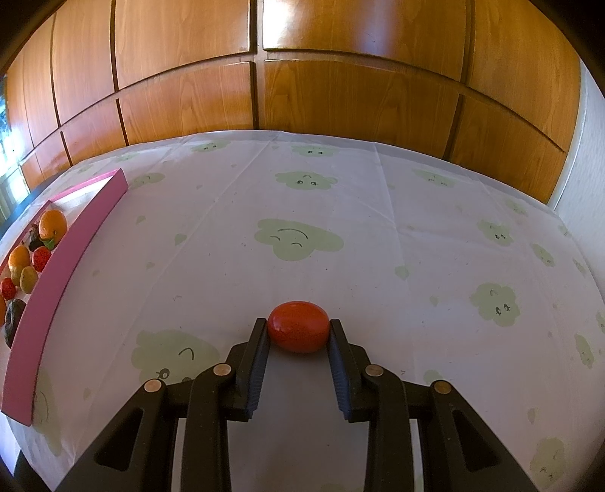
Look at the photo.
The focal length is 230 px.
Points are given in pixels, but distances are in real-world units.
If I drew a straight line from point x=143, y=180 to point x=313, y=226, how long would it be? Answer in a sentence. From point x=143, y=180 to point x=313, y=226 it is 0.248 metres.
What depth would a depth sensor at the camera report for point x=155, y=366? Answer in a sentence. From the lens, point x=155, y=366 is about 0.103 metres away.
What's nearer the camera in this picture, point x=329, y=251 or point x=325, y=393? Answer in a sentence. Of point x=329, y=251 and point x=325, y=393, nearest the camera position is point x=325, y=393.
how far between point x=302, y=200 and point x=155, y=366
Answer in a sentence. The segment joining point x=302, y=200 and point x=155, y=366 has a length of 0.184 metres.
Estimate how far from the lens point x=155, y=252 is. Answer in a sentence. Point x=155, y=252 appears at a camera distance of 0.163 metres.
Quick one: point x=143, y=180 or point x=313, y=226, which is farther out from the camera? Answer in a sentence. When point x=313, y=226 and point x=143, y=180 are compared by camera distance, the farther is point x=143, y=180.
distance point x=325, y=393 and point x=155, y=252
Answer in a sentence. The real-world distance between point x=325, y=393 and point x=155, y=252 is approximately 0.160 metres.
